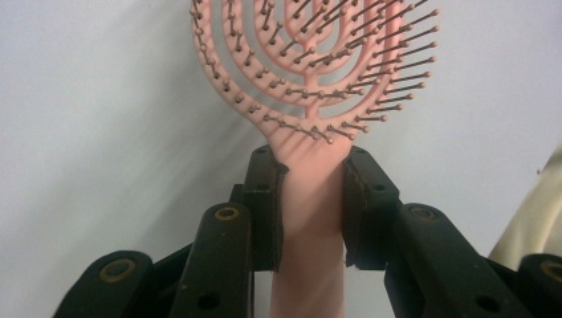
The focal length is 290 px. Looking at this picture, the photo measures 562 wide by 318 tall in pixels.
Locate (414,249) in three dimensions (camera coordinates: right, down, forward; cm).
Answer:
(2.8, 1.9, 6.1)

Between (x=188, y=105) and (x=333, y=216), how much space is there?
0.106m

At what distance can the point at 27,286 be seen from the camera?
0.462ft

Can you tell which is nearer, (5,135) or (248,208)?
(248,208)

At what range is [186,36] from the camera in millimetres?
163

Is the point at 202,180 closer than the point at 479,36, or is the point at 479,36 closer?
the point at 202,180

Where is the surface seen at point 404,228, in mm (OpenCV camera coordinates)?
(29, 16, 67)

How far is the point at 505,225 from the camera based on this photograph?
0.163 metres

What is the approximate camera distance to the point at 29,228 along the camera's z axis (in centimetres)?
14.4

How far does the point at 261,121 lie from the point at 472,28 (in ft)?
0.561

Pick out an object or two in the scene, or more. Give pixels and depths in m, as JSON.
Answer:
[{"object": "pink hairbrush", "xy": [312, 80], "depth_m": 0.079}]

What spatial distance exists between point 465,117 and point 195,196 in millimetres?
163

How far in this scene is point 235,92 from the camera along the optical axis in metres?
0.080

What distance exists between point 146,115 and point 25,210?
0.249 ft

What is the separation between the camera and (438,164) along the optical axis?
6.50 inches

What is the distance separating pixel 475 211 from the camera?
0.537ft

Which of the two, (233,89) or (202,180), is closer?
(233,89)

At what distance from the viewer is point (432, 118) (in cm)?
16.8
